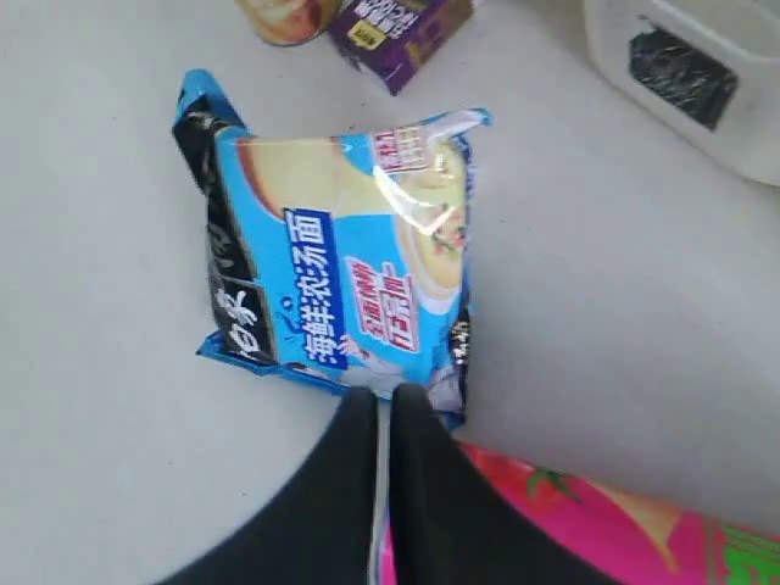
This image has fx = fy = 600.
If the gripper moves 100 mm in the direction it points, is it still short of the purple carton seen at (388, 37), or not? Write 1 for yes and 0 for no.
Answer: 1
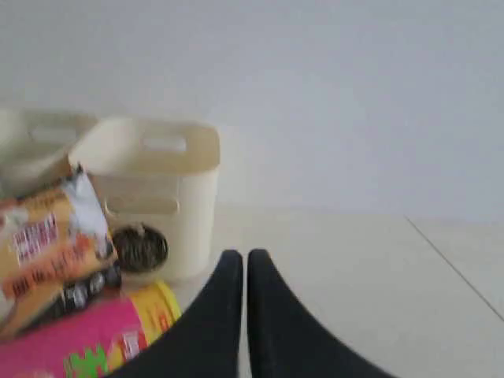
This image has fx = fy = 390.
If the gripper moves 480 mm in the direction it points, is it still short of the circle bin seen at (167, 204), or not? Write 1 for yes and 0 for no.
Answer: 0
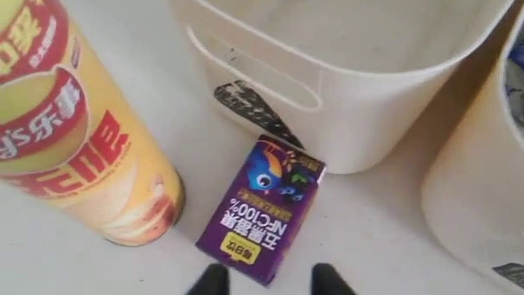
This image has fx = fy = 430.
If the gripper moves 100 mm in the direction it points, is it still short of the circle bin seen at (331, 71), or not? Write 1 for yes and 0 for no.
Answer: 0
